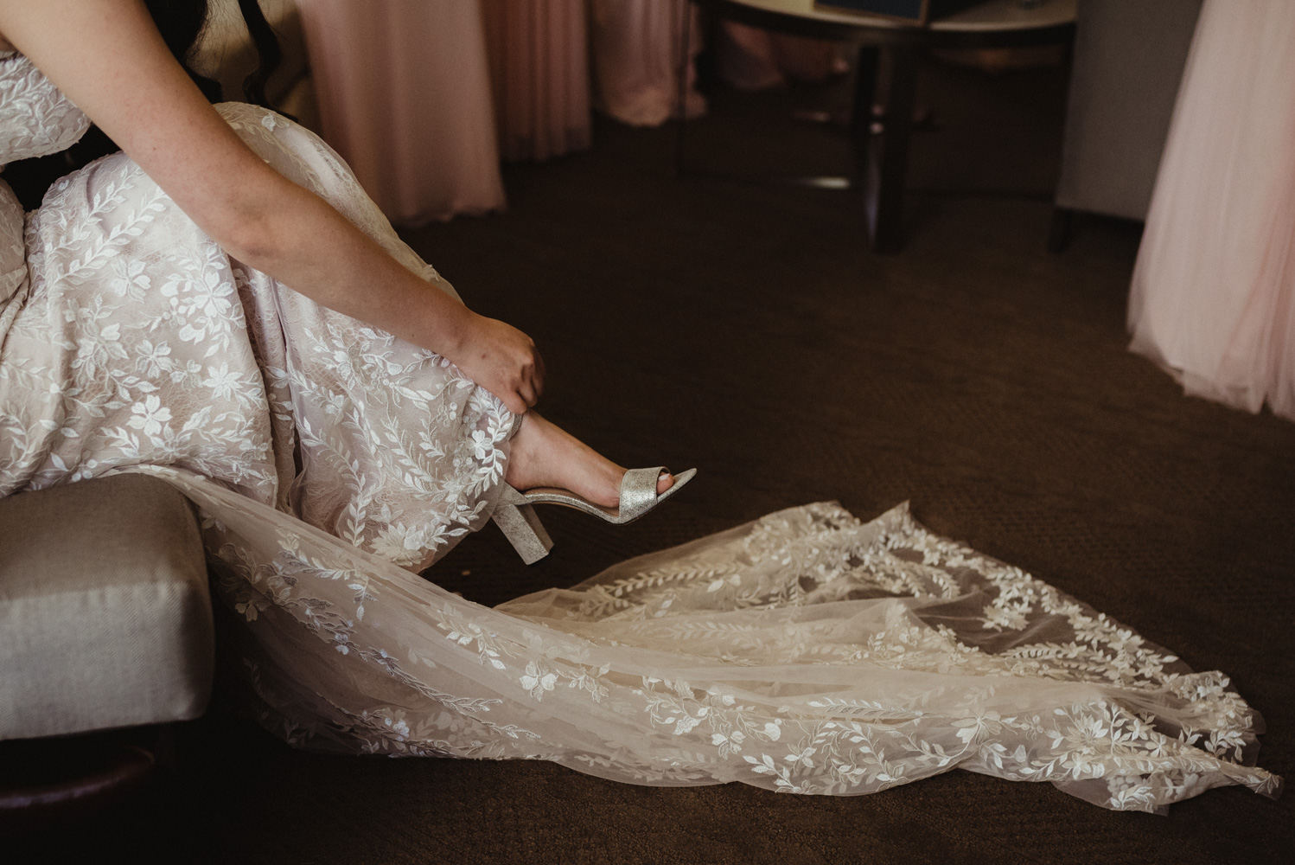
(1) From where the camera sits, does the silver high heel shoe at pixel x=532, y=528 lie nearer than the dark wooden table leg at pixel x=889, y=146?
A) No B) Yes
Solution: B
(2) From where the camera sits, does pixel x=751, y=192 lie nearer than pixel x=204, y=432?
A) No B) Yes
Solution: A
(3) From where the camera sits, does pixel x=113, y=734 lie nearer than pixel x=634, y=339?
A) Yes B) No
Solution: A
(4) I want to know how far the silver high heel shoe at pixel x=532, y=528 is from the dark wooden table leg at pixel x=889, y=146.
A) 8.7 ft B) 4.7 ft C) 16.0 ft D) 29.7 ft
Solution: B
